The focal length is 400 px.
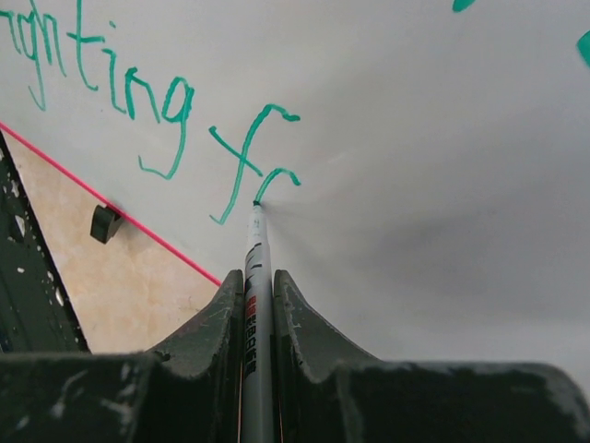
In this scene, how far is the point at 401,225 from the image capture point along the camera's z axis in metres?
0.16

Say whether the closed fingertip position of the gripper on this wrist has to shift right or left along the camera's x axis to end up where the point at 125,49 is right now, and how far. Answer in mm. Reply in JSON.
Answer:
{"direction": "left", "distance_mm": 64}

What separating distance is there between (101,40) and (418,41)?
142 millimetres

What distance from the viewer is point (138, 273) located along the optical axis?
0.30 metres

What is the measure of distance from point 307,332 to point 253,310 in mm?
26

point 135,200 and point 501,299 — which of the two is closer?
point 501,299

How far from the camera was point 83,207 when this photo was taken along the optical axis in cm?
30.1

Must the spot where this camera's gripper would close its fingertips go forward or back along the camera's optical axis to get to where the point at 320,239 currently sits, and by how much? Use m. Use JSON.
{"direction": "forward", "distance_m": 0.036}

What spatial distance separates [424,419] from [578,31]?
0.353ft

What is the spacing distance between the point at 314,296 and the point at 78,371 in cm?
18.5

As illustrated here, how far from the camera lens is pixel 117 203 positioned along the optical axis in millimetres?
261

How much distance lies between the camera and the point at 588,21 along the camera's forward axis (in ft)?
0.32

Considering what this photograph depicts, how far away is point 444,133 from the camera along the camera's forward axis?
0.421ft

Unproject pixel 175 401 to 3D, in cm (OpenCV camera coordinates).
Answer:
(-1.1, 1.6, 3.5)

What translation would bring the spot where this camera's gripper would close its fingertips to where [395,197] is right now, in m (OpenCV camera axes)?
(0.049, -0.030, 0.003)

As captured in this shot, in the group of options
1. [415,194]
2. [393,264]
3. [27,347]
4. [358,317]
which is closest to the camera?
[415,194]

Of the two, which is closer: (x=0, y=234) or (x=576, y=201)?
(x=576, y=201)

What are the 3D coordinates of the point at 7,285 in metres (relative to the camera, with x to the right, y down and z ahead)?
(-0.231, 0.052, 0.306)

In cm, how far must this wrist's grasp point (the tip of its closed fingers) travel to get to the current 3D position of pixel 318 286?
6.3

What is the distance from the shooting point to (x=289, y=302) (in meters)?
0.10

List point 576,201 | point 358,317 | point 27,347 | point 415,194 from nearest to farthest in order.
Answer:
point 576,201 → point 415,194 → point 358,317 → point 27,347

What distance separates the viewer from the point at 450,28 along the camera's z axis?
11.1 centimetres

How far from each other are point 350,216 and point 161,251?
17.8cm

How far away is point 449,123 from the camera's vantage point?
126 millimetres

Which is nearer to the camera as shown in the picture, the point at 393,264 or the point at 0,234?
the point at 393,264

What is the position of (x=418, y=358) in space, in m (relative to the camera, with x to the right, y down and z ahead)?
(0.060, 0.067, 0.197)
